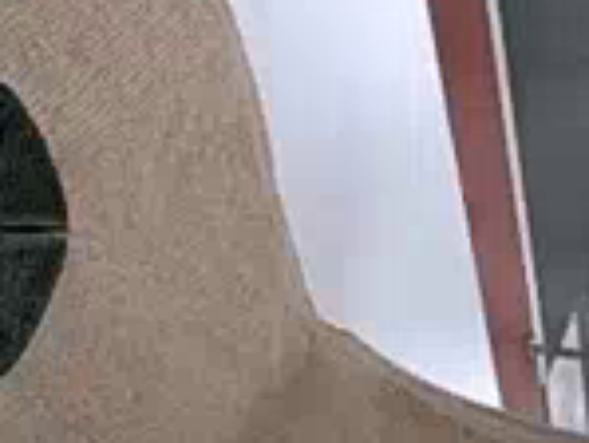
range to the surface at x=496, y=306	318.5 cm
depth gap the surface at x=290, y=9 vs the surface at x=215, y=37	4.8 cm
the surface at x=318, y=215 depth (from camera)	37.6 cm
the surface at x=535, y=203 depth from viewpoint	356.9 cm
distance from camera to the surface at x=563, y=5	384.4 cm
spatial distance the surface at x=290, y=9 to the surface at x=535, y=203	337.8 cm
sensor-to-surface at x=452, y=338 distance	51.6 cm
